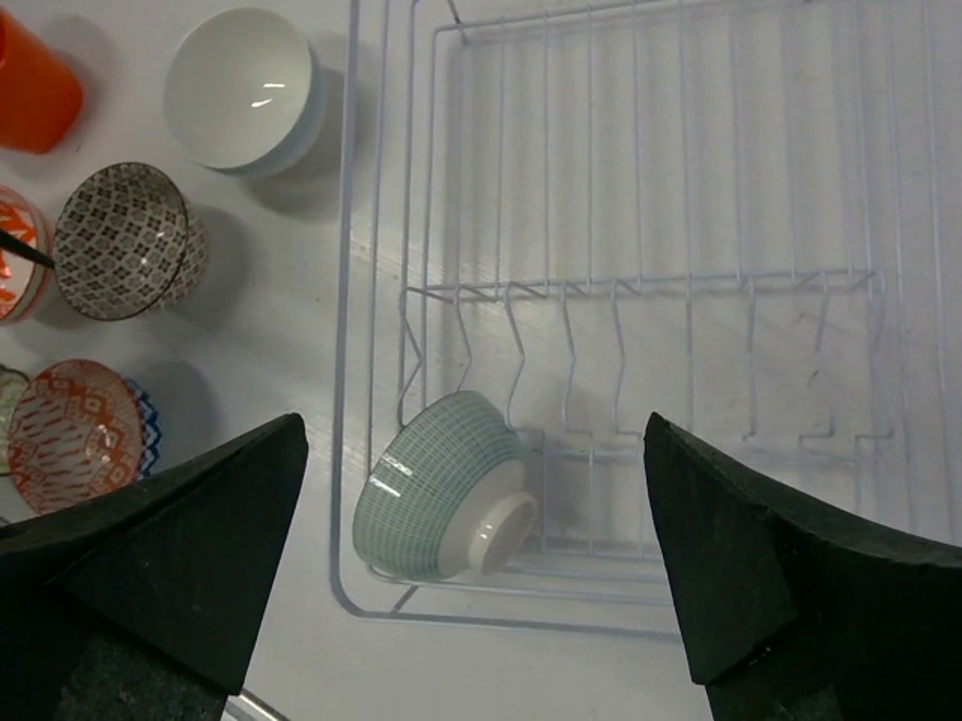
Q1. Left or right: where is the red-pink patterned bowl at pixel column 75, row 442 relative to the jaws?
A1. Hmm, left.

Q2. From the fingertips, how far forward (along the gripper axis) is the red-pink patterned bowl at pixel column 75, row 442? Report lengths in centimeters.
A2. 16 cm.

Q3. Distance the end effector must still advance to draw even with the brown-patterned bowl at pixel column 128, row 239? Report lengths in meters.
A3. Close to 0.29 m.

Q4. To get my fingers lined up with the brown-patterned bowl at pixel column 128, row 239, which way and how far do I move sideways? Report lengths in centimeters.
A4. 29 cm left to line up with the brown-patterned bowl at pixel column 128, row 239.

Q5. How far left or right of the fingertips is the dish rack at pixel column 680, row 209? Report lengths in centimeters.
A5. My estimate is 13 cm right.

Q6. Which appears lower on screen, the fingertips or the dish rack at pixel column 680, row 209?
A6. The fingertips are lower in the camera image.

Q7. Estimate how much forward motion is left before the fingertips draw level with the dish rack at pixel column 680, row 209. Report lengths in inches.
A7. 10 in forward.

